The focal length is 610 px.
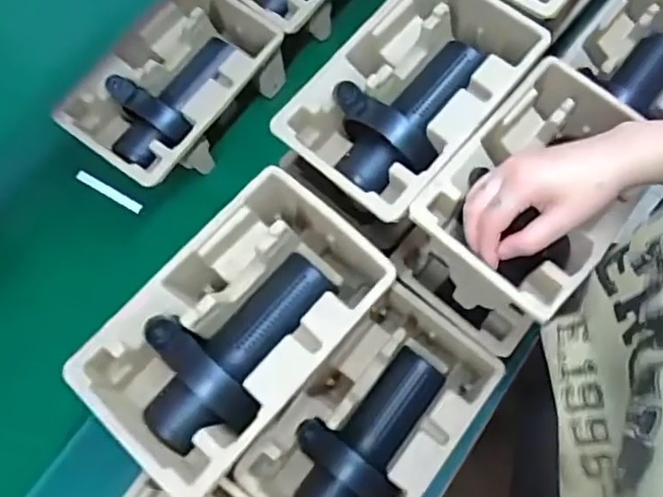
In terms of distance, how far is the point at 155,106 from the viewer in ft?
2.20

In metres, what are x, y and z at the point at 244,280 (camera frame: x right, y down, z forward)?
(-0.069, 0.024, 0.522)

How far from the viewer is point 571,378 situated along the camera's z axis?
16.37 inches

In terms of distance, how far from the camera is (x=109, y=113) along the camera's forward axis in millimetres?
694

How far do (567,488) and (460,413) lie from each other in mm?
149

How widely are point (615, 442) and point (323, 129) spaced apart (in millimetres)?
341

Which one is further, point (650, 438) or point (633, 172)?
point (633, 172)

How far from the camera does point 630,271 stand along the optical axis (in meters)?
0.35

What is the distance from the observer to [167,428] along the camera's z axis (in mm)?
493

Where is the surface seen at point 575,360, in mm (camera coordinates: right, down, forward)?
(172, 78, 420)

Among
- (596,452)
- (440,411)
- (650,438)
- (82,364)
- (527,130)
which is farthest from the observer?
(527,130)

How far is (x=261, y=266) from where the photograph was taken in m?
0.52

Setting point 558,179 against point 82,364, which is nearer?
point 558,179

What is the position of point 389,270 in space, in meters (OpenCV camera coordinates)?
(0.047, 0.015, 0.478)

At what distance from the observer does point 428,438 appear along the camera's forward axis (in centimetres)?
56.2

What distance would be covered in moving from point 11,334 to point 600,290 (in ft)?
2.69

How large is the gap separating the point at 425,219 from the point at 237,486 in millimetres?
290

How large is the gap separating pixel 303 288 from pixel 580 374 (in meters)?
0.22

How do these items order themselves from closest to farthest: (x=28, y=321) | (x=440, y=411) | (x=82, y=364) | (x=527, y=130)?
(x=82, y=364) < (x=440, y=411) < (x=527, y=130) < (x=28, y=321)

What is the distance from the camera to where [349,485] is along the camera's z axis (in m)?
0.57

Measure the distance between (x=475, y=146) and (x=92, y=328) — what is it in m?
0.68

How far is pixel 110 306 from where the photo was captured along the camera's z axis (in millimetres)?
954

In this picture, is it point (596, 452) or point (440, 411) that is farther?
point (440, 411)
